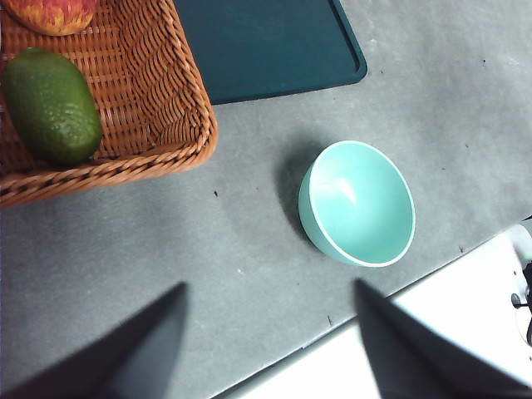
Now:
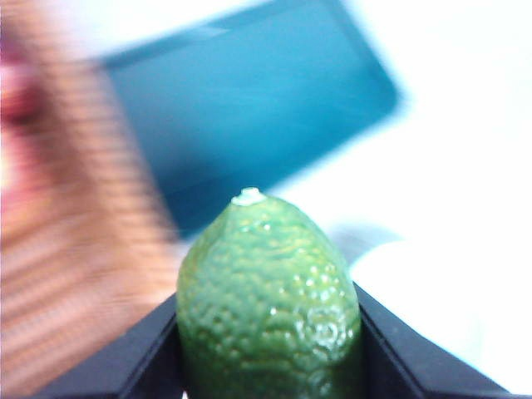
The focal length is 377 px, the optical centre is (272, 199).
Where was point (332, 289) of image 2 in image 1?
moved
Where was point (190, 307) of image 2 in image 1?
moved
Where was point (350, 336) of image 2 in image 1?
moved
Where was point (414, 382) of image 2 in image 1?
on the gripper
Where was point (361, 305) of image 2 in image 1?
on the gripper
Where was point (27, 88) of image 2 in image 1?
out of view
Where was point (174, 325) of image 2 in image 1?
on the gripper
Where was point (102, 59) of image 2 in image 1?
out of view
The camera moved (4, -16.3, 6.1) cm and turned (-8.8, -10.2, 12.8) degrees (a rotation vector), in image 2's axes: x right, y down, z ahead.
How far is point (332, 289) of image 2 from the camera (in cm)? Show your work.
Same point in image 1: it moved, so can't triangulate
Estimated depth ≈ 9.4 cm
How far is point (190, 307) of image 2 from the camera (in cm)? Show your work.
Same point in image 1: it moved, so can't triangulate
Estimated depth ≈ 9.4 cm
